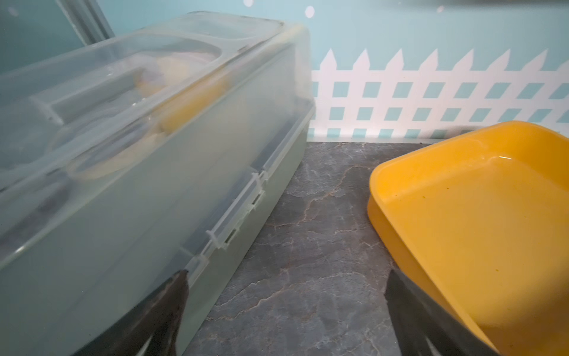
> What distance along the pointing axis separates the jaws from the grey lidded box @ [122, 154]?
3.6 cm more.
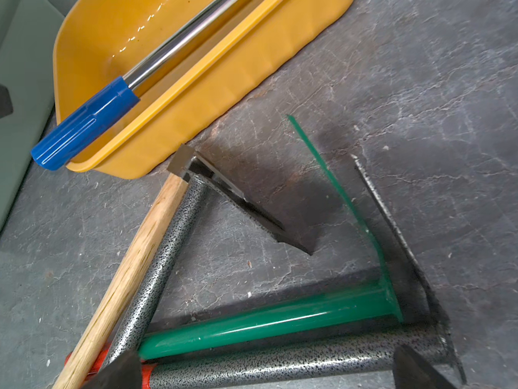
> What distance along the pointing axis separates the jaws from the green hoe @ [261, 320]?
8.3 cm more.
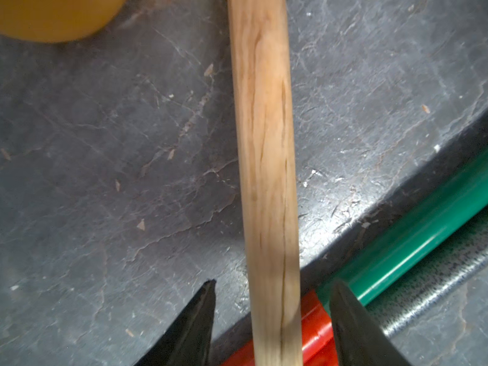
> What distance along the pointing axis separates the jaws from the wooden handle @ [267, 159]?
1.7 cm more.
